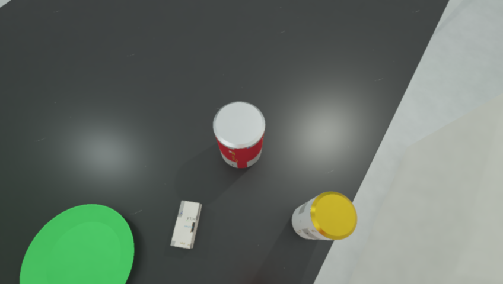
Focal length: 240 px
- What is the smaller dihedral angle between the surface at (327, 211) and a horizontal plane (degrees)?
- 0°
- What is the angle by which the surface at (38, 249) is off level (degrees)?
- 28°
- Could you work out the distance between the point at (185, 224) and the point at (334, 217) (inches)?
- 8.8 in
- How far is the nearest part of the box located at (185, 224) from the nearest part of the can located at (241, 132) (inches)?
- 3.2 in
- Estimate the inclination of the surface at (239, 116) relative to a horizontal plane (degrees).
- 0°
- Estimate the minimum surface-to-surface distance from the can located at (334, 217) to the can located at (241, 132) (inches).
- 4.1 in
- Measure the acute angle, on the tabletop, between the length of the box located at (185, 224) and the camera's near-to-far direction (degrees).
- 7°
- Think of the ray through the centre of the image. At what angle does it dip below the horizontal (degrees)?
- 68°
